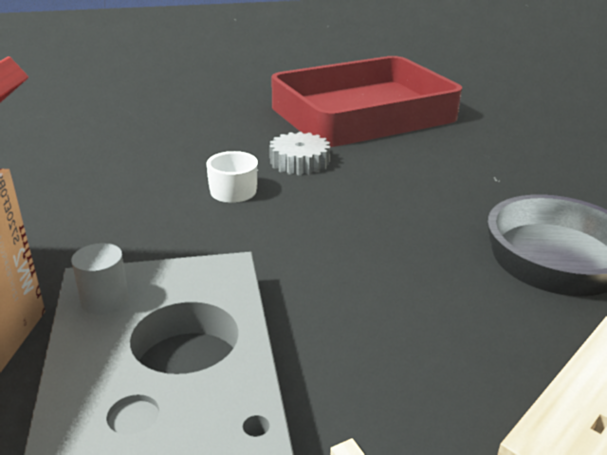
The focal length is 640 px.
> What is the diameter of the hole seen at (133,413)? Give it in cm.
2
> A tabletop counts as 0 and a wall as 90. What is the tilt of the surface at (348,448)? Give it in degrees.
0
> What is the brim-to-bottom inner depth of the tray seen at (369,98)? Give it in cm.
2
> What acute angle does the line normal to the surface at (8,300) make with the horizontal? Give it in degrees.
0
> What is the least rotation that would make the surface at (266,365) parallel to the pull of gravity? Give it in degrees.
90
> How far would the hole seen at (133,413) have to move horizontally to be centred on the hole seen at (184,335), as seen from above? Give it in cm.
4
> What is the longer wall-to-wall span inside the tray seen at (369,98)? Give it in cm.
12
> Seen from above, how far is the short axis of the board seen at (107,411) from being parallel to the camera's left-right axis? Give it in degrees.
11
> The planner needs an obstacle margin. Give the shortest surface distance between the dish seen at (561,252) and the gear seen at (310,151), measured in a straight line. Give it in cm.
12
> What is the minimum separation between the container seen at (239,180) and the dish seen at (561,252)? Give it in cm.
14
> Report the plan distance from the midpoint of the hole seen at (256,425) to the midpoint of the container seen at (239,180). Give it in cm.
21
